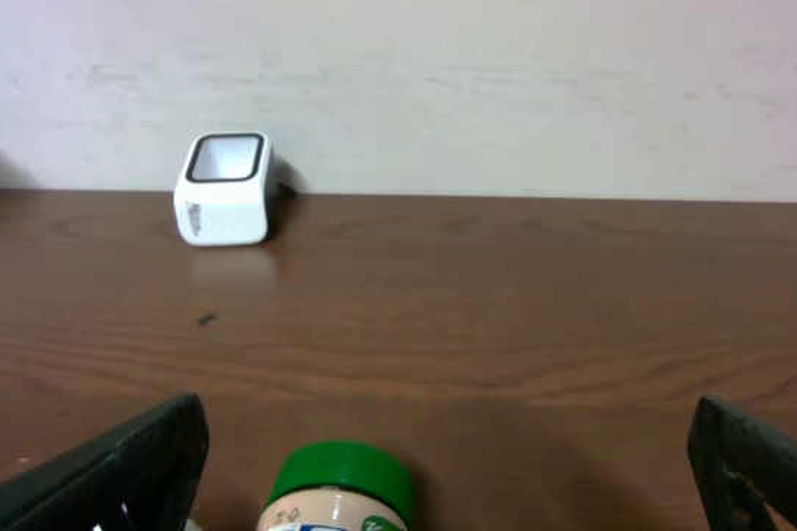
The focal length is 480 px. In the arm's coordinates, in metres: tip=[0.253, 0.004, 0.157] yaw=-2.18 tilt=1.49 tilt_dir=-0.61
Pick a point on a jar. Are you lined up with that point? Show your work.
Jar: pixel (344, 488)
Where the gripper would land if it went straight down: below the picture
Gap right in the picture ≈ -0.043 m
Gap up in the picture ≈ 0.059 m
Picture right, in the arm's axes = (cos(yaw), sin(yaw)) = (cos(-2.18), sin(-2.18)) = (-0.572, -0.820)
Picture up, in the arm's axes = (-sin(yaw), cos(yaw)) = (0.820, -0.572)
Move = gap right × picture right + gap up × picture up = -0.043 × (-0.572, -0.820) + 0.059 × (0.820, -0.572) = (0.073, 0.002) m
Goal = tip + move = (0.253, 0.004) + (0.073, 0.002) = (0.326, 0.006) m
Length of the move = √(0.073² + 0.002²) = 0.073 m
Lined up (within 0.02 m)? 0.073 ≥ 0.02, so no
